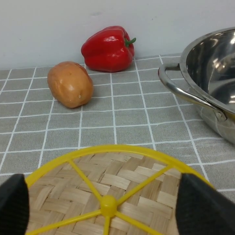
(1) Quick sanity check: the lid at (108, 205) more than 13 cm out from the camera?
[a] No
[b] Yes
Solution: [b] Yes
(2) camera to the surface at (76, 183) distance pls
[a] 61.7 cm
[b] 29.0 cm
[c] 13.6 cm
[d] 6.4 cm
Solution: [b] 29.0 cm
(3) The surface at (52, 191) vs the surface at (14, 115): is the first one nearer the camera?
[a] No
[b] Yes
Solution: [b] Yes
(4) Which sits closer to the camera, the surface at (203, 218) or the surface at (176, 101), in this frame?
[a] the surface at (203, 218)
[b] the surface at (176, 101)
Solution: [a] the surface at (203, 218)
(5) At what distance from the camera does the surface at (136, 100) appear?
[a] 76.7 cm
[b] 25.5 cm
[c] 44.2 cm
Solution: [c] 44.2 cm
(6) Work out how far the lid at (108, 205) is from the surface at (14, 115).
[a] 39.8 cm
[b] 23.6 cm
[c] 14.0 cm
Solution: [b] 23.6 cm
